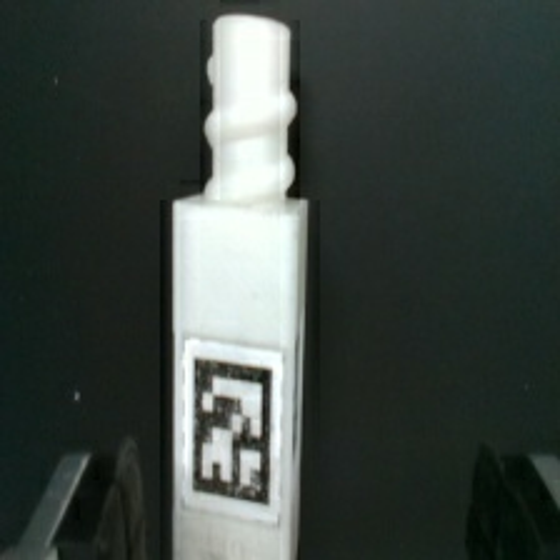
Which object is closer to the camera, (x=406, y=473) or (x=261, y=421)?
(x=261, y=421)

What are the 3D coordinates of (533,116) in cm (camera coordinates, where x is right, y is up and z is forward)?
(7.0, 2.5, 11.1)

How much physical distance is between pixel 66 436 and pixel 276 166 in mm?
99

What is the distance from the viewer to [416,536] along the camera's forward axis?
0.126 meters

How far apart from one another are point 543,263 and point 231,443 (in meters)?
0.093

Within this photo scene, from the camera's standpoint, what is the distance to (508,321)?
0.117 m

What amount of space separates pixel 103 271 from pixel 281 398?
7.4 cm

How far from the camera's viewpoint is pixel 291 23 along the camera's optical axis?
118mm

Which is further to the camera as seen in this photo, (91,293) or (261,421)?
(91,293)

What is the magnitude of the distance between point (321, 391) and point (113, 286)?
0.072 metres

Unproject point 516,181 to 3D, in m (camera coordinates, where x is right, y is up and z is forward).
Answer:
(0.066, 0.015, 0.113)

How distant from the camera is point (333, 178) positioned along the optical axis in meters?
0.120

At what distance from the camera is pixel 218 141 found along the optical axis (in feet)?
0.326

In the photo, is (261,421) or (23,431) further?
(23,431)

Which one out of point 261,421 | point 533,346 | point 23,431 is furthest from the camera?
point 23,431

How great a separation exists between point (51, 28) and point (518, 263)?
151mm

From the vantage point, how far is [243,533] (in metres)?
0.098

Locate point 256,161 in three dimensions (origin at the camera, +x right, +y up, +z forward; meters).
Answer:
(-0.007, 0.016, 0.097)

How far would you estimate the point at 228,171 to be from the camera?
0.322 ft

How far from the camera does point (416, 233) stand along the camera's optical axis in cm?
11.8

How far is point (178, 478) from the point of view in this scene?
100mm

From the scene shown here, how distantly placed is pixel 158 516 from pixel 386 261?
92mm

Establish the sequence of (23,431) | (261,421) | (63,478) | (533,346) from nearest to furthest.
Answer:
(63,478)
(261,421)
(533,346)
(23,431)
